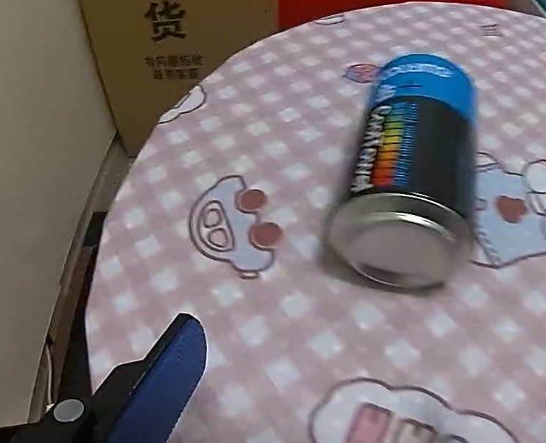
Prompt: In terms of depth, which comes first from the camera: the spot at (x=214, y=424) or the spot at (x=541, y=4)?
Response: The spot at (x=214, y=424).

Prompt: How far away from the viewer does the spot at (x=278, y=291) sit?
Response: About 219 millimetres.

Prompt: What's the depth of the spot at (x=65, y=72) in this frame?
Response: About 947 millimetres.

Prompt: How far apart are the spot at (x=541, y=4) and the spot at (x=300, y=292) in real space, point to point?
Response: About 1306 millimetres.

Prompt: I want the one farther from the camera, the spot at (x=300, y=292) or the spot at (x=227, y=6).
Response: The spot at (x=227, y=6).

